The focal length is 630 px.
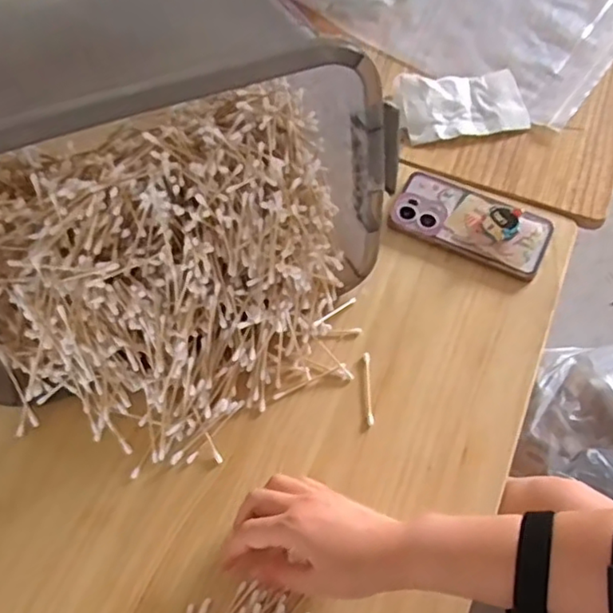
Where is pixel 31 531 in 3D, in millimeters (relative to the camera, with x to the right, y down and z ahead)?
(-221, 183, 511)

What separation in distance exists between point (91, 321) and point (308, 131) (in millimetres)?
254

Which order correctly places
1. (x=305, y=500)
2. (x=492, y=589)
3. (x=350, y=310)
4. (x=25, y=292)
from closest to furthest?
(x=492, y=589), (x=305, y=500), (x=25, y=292), (x=350, y=310)

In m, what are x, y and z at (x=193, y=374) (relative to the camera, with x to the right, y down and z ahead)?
(-0.098, 0.062, 0.561)

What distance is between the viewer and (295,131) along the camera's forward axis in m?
0.59

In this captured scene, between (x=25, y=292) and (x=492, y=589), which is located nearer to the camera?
(x=492, y=589)

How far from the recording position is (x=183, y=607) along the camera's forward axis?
47.7 cm

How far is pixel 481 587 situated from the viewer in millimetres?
371

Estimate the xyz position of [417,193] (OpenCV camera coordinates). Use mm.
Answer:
(118, -117, 674)

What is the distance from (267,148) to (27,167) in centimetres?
20.4

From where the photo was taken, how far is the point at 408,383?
0.57 metres

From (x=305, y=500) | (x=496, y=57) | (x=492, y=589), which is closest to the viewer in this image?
(x=492, y=589)

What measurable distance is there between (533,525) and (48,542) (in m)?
0.38

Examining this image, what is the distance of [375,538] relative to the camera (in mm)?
415

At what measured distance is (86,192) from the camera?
0.53 m

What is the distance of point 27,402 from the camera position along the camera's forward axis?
0.55 m

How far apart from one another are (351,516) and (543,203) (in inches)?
16.61

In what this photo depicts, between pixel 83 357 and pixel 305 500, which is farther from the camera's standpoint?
pixel 83 357

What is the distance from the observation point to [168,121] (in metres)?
0.58

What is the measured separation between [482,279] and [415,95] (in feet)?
0.81

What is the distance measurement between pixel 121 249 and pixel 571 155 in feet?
1.62

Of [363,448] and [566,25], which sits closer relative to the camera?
[363,448]

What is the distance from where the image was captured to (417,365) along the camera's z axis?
22.80 inches
